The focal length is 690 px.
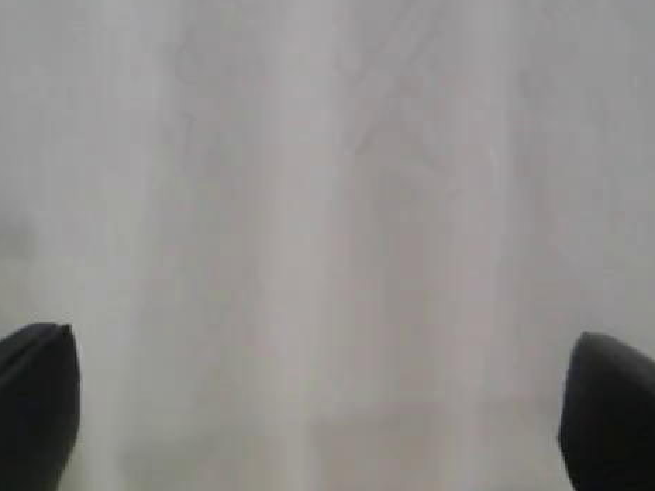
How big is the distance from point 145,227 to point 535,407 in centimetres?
44.6

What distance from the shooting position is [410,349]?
2.261 feet

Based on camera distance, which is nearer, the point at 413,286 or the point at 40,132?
the point at 40,132

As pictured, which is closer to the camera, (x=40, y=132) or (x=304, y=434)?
(x=40, y=132)

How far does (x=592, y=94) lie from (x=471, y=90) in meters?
0.136

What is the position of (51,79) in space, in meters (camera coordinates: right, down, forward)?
(-0.217, -0.131, 0.545)

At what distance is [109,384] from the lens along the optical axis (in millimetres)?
603

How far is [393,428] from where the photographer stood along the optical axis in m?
0.696

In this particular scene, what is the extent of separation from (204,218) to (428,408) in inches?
11.77

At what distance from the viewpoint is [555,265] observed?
723 mm

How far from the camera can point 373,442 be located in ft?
2.269

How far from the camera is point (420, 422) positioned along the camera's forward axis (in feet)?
2.311

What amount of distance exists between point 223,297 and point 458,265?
0.775ft

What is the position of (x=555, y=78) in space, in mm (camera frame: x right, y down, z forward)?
(224, -165, 679)

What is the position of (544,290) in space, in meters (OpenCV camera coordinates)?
(0.225, 0.047, 0.724)

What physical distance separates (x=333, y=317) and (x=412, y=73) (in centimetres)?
23.9

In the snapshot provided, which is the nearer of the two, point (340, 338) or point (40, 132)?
point (40, 132)

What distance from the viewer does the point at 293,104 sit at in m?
0.606

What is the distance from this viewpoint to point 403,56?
2.066 ft

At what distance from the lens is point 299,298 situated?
0.646 meters

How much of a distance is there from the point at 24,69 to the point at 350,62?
26.7cm
